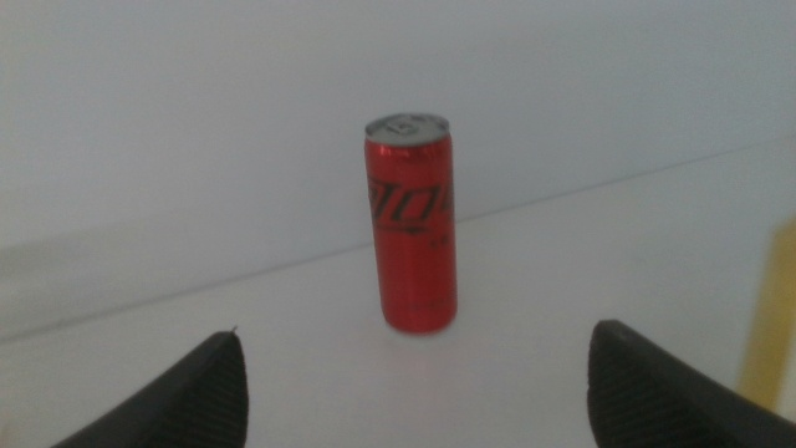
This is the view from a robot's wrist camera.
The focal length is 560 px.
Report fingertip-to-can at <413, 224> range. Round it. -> 9 inches.
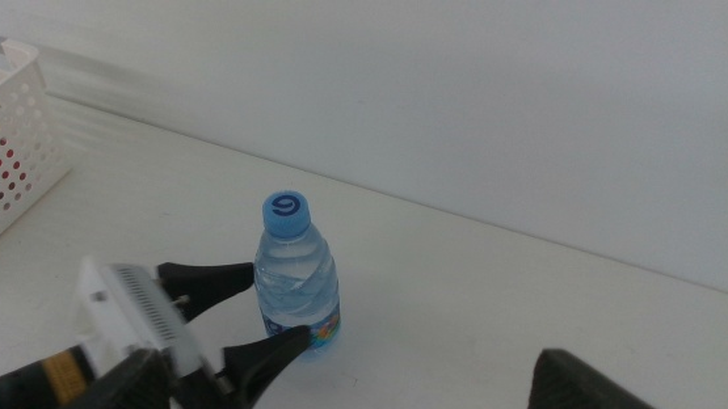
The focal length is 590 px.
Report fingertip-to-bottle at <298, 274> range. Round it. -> 12 inches.
